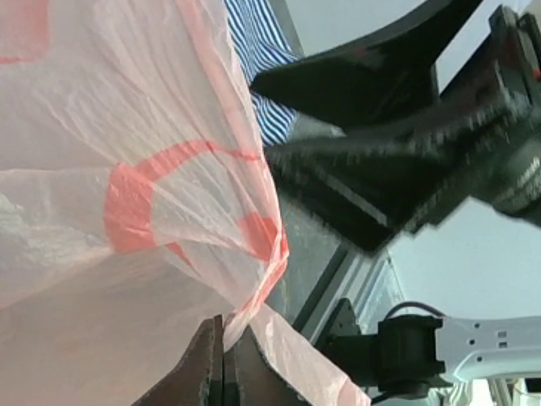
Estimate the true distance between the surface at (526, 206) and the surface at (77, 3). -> 219 millimeters.
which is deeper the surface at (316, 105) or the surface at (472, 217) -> The surface at (472, 217).
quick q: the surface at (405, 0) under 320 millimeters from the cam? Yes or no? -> No.
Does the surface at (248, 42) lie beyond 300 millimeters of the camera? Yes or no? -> Yes.
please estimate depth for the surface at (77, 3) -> 156 millimeters.
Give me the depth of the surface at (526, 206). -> 281 millimeters.
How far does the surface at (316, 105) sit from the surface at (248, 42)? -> 366 millimeters.
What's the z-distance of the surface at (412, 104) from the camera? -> 321 millimeters.
